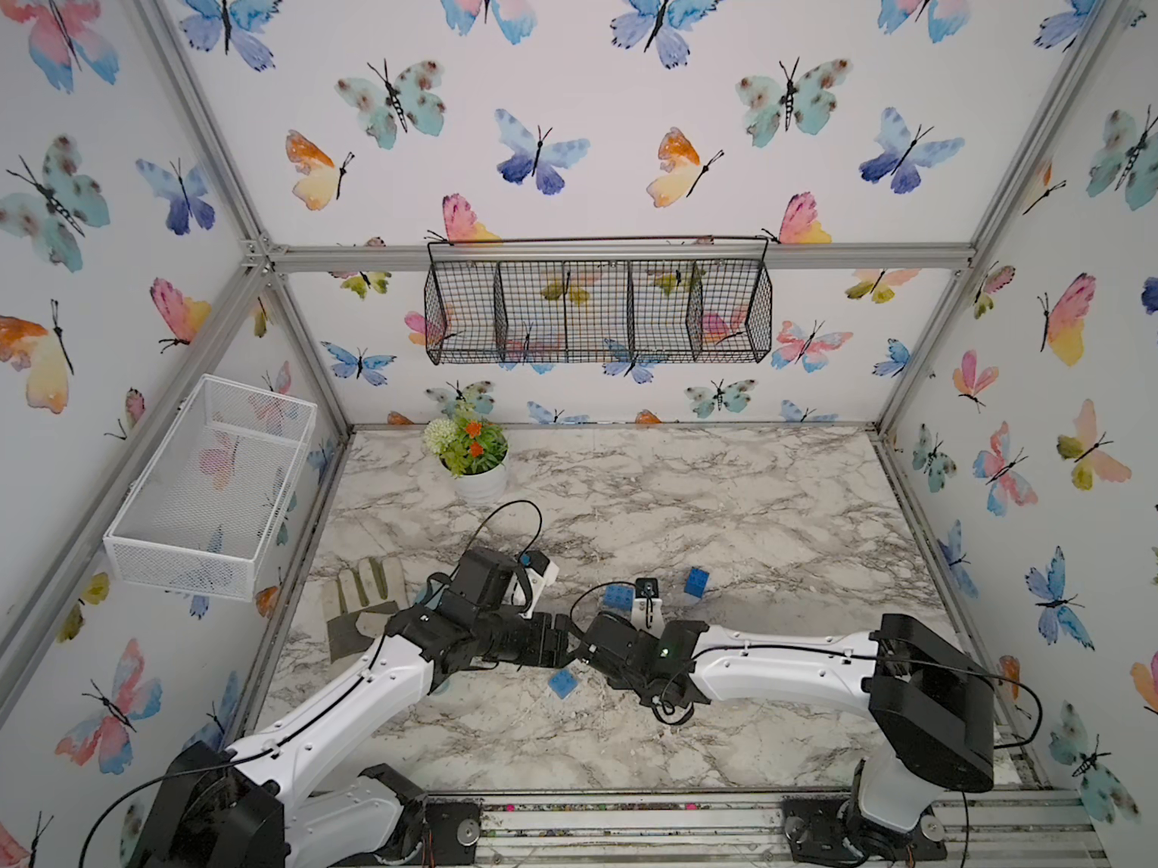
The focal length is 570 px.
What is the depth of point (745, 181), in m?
0.879
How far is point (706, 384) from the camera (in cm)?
119.3
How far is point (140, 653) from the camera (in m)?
0.725
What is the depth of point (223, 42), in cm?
74.0
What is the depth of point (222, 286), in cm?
88.6
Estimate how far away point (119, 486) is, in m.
0.626
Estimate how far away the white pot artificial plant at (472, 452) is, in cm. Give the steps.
Edge pixels: (444, 471), (500, 434)
True size ≈ 11.5 cm
Size in the image = √((500 - 444)² + (471 - 434)²) = 67 px
Distance from the camera = focal length · true size / size in the image = 570 · 11.5 / 67 = 97.8 cm
